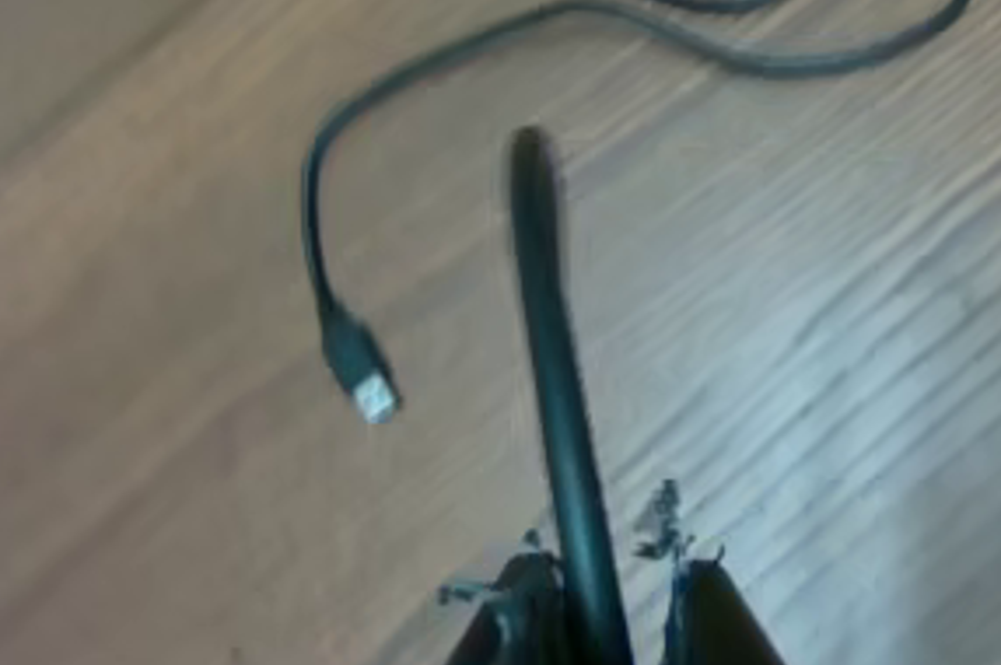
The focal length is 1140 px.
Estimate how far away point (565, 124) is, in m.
0.412
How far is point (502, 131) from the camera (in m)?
0.418
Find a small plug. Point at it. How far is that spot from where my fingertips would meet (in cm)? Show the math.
Where the fingertips would meet: at (638, 624), depth ≈ 9.5 cm
Small plug: at (351, 351), depth ≈ 40.6 cm
Forward = object depth − fingertip depth = 40.6 − 9.5 = 31.1 cm
Right of the fingertips ≈ -10.3 cm
Down from the fingertips ≈ 1.7 cm
Distance = √(forward² + right² + down²) = √(31.1² + (-10.3)² + 1.7²) = 32.8 cm
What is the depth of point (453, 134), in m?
0.423
